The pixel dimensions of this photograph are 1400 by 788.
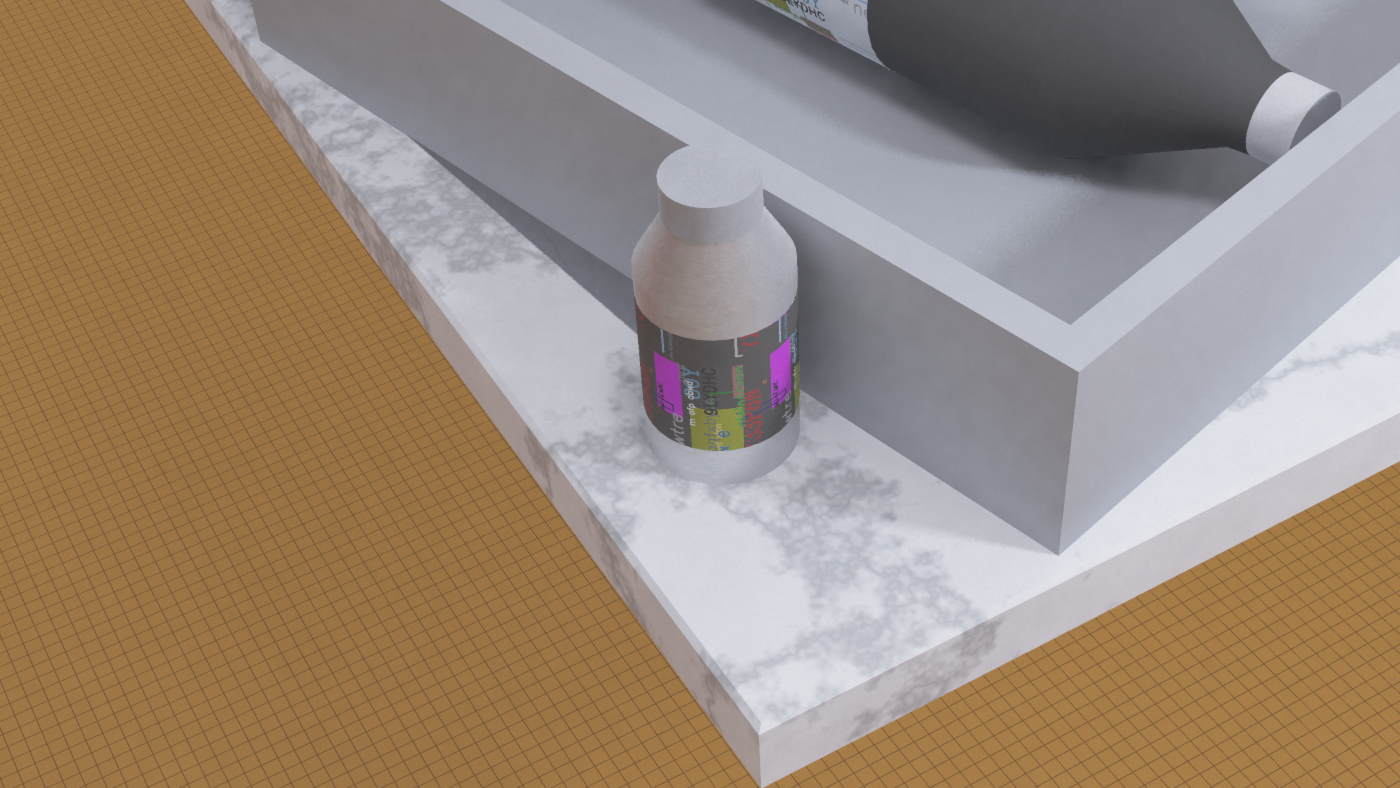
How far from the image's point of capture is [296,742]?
1.60 meters

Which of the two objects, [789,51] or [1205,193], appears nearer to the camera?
[1205,193]

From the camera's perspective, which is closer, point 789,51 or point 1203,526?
point 1203,526

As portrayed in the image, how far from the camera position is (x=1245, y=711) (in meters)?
1.58

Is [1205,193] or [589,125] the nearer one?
[589,125]

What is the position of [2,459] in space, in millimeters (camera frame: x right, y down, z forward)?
(-619, 58, 1843)

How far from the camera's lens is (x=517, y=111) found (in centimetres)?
70.8

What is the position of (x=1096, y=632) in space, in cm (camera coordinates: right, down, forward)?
(31.4, 18.9, 164.6)

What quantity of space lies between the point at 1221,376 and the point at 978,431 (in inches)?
3.35

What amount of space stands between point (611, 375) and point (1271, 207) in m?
0.21

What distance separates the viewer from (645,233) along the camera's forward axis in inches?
23.89

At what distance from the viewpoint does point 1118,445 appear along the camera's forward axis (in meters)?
0.61

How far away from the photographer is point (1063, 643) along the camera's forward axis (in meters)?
1.64

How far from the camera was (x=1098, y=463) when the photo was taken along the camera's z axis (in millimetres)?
601

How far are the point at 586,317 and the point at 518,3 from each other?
19.0cm

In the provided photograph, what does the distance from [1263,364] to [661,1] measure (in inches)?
11.68

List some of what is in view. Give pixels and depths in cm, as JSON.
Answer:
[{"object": "bottle", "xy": [717, 320], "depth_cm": 59.3}]

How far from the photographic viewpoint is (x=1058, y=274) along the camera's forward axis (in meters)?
0.70
